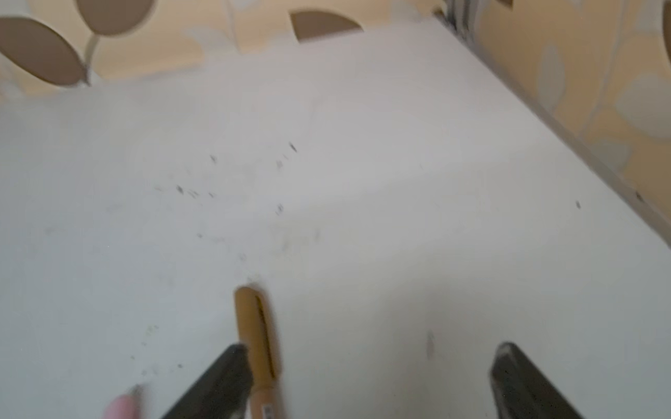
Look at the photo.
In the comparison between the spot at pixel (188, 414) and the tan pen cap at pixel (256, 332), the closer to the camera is the spot at pixel (188, 414).
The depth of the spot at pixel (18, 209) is 31.9 centimetres.
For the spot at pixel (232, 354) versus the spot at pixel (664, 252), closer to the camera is the spot at pixel (232, 354).
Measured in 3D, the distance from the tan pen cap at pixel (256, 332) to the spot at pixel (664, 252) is 25.6 centimetres.
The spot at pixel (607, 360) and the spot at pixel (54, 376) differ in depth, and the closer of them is the spot at pixel (607, 360).
